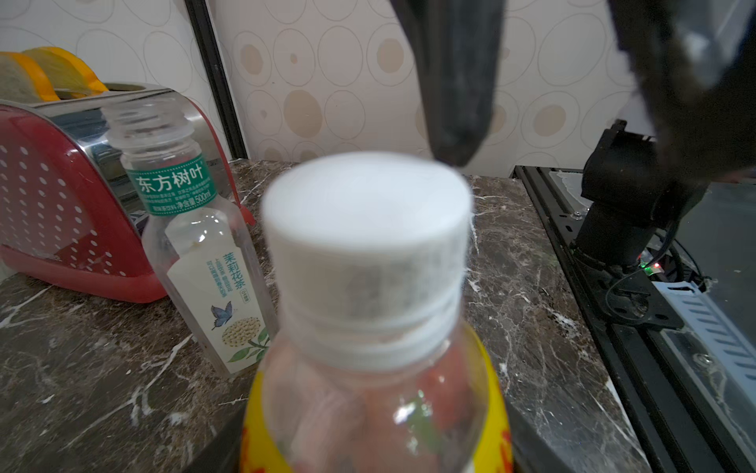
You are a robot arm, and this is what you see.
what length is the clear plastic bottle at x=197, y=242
198 millimetres
